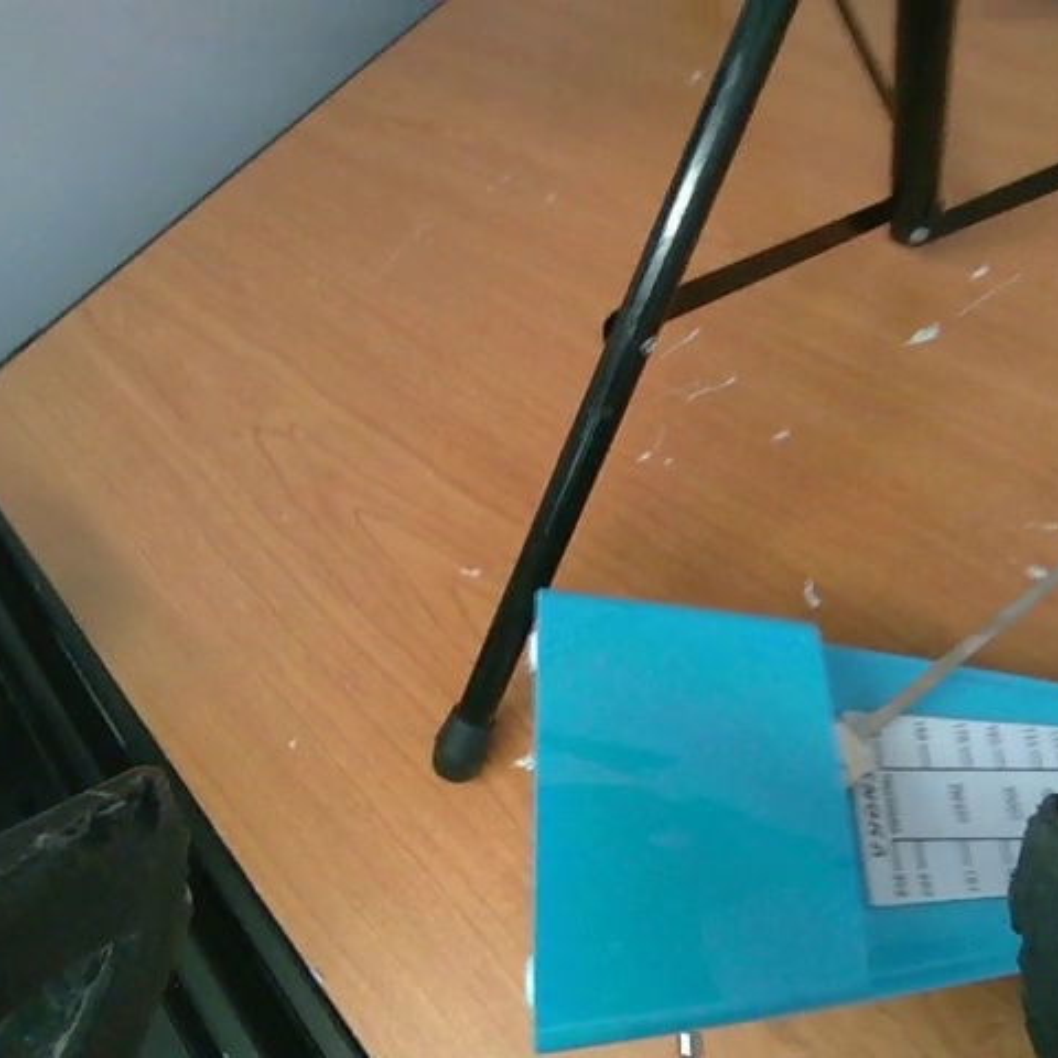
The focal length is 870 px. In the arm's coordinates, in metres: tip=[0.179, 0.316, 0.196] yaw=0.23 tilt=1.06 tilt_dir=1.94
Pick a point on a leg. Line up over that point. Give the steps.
Leg: pixel (757, 38)
Spot straight below the gripper: (712, 918)
Offset right in the picture ≈ 0.033 m
Offset up in the picture ≈ 0.194 m
Picture right, in the arm's axes = (cos(yaw), sin(yaw)) = (cos(0.23), sin(0.23)) = (0.974, 0.228)
Picture up, in the arm's axes = (-sin(yaw), cos(yaw)) = (-0.228, 0.974)
Move = offset right × picture right + offset up × picture up = 0.033 × (0.974, 0.228) + 0.194 × (-0.228, 0.974) = (-0.012, 0.196) m
Target = tip + move = (0.179, 0.316) + (-0.012, 0.196) = (0.167, 0.512) m
Distance to move = √((-0.012)² + 0.196²) = 0.196 m
Lined up to begin with (within 0.02 m)? 0.196 ≥ 0.02, so no
